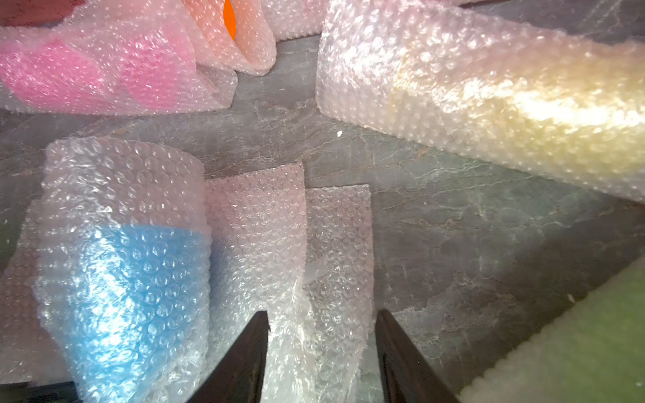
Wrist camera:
Q: Find the left/right offset of the loose sheet at 255,238 relative to the tips of the gripper. Measure in m. Roughly is fine.
A: Left 0.06 m
